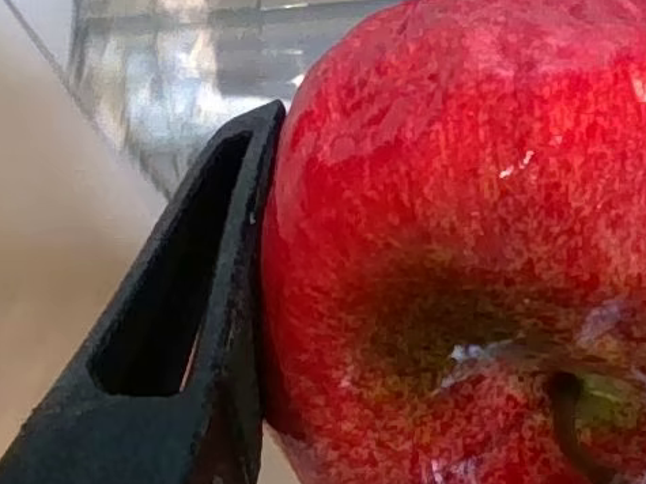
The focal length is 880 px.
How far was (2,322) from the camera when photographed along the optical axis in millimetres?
1367

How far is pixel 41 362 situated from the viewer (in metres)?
1.338

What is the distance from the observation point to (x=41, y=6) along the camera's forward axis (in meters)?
0.708

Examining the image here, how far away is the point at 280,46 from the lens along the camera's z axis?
1.226ft

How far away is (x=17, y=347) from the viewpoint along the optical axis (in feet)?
4.445
